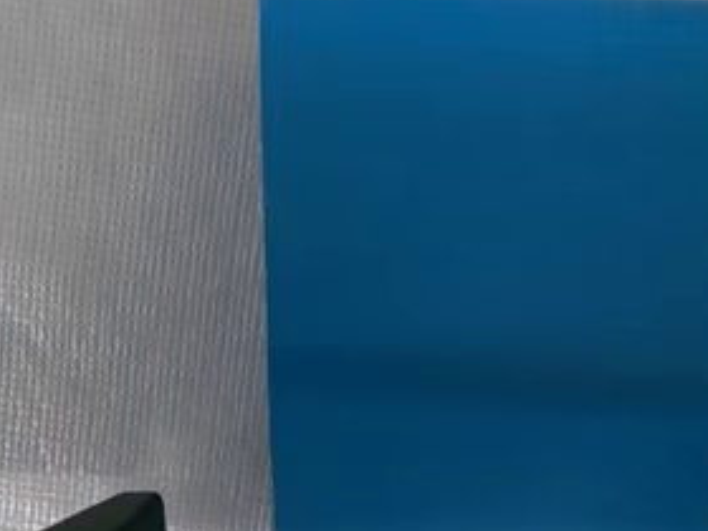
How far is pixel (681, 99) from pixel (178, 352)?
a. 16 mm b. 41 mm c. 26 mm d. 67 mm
d. 67 mm
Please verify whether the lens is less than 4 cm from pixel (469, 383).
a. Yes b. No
b. No
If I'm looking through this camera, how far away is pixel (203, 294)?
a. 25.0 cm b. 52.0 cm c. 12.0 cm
c. 12.0 cm
